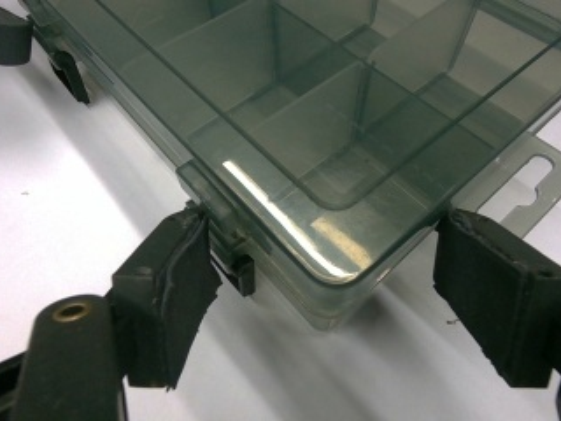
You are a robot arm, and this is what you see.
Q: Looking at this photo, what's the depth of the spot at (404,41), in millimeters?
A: about 119 millimeters
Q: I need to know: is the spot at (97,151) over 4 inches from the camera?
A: yep
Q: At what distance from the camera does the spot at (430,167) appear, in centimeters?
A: about 8.3 centimeters
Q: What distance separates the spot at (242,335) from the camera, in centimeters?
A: about 12.1 centimeters
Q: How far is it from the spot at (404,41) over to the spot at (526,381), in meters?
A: about 0.099 meters
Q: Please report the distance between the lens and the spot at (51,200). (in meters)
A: about 0.150 meters
